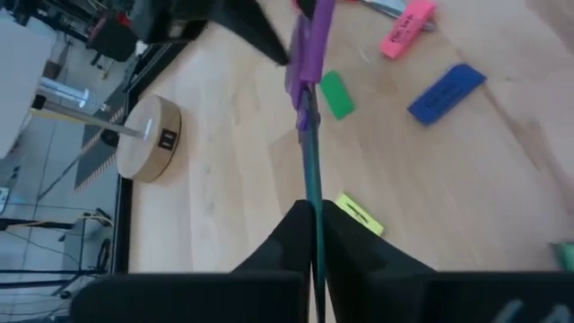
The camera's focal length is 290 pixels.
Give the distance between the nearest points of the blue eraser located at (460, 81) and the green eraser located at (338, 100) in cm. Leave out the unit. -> 5.2
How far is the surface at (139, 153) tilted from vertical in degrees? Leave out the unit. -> 88
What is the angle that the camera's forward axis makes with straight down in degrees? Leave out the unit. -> 42
